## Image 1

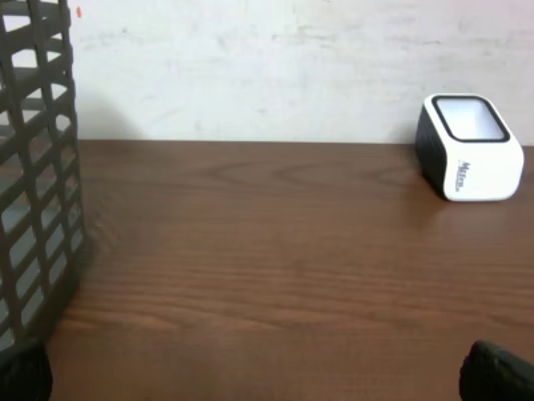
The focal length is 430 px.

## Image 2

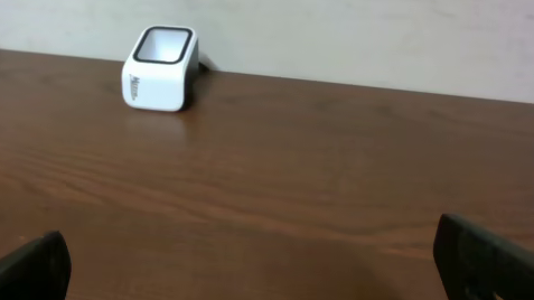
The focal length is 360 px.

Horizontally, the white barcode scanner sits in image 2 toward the left.
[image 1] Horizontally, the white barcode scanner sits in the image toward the right.
